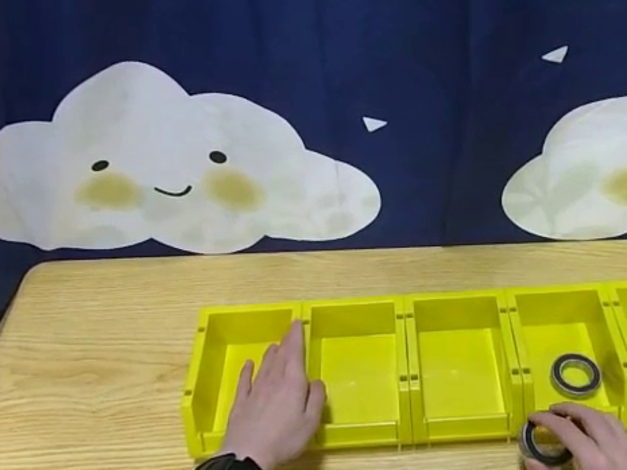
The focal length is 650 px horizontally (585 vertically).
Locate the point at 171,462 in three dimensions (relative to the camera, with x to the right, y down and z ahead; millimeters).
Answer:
(-134, 244, 672)

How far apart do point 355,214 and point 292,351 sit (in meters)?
0.207

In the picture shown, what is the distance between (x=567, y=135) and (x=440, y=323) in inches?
10.24

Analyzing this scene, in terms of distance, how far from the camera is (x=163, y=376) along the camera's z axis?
75.0cm

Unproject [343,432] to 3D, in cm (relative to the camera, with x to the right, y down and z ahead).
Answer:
(3.0, 20.8, 63.0)

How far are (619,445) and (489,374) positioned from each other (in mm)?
192

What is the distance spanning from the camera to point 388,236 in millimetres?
799

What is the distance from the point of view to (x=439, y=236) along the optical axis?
78.7 cm

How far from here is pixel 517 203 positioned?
735 mm

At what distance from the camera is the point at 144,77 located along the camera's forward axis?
663mm

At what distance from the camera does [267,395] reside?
0.608 metres

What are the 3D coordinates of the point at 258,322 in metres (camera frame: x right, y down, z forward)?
(-0.056, 0.103, 0.715)

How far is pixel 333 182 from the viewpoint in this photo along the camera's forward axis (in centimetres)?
73.4

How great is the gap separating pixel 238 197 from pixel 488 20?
365 millimetres

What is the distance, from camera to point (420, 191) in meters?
0.726

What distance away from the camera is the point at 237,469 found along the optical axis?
51.2 centimetres
